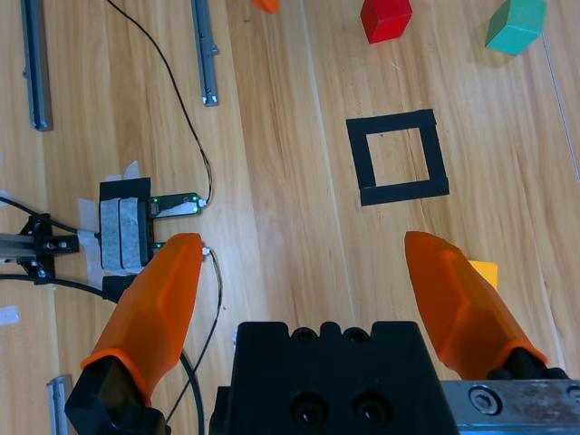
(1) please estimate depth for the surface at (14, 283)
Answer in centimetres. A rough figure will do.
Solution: 38
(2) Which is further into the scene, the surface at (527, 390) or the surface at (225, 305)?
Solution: surface at (225, 305)
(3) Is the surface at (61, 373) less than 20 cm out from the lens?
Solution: No
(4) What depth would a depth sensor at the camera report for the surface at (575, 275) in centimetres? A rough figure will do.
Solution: 39
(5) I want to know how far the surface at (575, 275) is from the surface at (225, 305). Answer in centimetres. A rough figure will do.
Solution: 39
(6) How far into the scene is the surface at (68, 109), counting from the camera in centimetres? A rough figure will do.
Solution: 40
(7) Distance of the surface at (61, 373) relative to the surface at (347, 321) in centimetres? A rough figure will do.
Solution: 31
